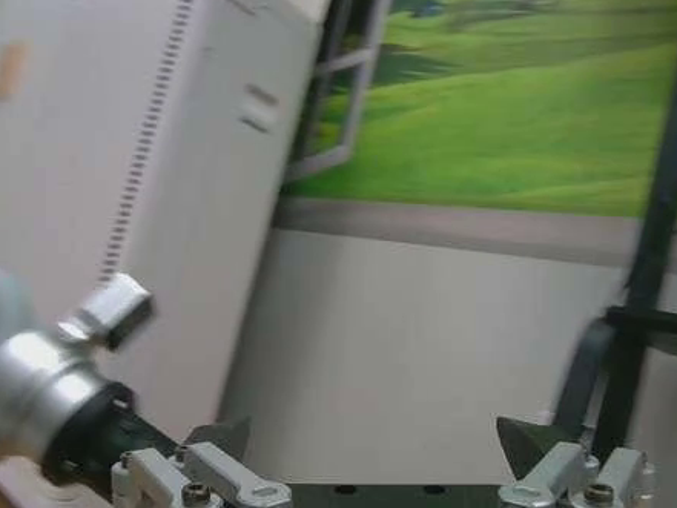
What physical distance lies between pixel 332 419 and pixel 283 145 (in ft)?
1.940

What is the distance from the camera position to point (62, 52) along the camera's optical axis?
53.53 inches

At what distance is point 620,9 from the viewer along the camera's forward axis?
109.6 centimetres

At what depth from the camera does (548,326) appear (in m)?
1.029

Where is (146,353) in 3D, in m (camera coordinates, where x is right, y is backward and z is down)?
(-0.333, -1.035, 0.174)

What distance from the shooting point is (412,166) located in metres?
1.330

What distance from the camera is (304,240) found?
150.0 cm

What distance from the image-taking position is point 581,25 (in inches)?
45.01

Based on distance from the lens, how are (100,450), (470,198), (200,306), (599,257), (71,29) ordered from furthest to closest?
1. (71,29)
2. (470,198)
3. (200,306)
4. (599,257)
5. (100,450)

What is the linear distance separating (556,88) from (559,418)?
0.685 m

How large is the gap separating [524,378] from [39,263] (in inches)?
36.86

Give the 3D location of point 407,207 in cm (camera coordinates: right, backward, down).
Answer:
(14.9, -130.6, -9.8)

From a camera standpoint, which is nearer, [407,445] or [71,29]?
[407,445]

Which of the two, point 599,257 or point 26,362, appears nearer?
point 26,362

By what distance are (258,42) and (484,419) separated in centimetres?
80.6

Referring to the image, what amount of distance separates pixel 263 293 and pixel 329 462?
476 mm

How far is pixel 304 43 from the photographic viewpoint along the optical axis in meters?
1.219

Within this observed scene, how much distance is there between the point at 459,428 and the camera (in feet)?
3.564

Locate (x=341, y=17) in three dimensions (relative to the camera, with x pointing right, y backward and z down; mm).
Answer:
(8, -1622, -621)

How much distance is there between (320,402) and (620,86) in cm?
86.6

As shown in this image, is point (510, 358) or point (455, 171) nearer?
point (510, 358)

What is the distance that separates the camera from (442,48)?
4.467 feet

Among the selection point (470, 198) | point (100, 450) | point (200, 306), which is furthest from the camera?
point (470, 198)
